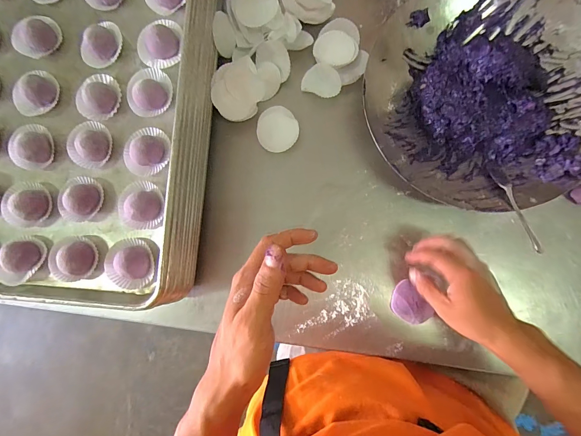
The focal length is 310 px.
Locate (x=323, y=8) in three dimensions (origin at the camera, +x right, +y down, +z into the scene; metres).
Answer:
(0.050, -0.318, 0.475)

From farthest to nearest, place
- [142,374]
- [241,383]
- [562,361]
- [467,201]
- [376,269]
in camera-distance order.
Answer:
[142,374], [376,269], [467,201], [562,361], [241,383]

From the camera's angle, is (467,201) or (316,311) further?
(316,311)

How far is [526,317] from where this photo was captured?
0.451 meters

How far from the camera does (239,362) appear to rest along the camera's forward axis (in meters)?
0.226

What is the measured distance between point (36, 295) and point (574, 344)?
722 mm

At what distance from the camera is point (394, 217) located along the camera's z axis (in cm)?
46.3

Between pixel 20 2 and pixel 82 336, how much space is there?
137.8 centimetres

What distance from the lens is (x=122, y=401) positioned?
4.430 feet

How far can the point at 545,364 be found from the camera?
0.997ft

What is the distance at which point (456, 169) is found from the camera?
0.436 metres

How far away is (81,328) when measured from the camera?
138.5 centimetres

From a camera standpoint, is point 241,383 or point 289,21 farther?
point 289,21

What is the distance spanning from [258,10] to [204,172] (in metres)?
0.249

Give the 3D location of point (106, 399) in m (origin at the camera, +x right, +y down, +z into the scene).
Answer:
(-0.786, 0.776, 1.338)

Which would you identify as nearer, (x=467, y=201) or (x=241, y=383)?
(x=241, y=383)

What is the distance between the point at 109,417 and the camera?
134.1 cm

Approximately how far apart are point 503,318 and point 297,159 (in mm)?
319

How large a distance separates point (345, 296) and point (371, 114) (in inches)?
10.17

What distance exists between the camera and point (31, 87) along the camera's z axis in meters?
0.407

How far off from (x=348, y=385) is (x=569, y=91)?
1.590 ft

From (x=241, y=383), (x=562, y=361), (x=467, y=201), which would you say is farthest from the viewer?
(x=467, y=201)

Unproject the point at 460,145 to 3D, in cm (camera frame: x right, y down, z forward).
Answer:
(23.8, -10.1, 43.8)
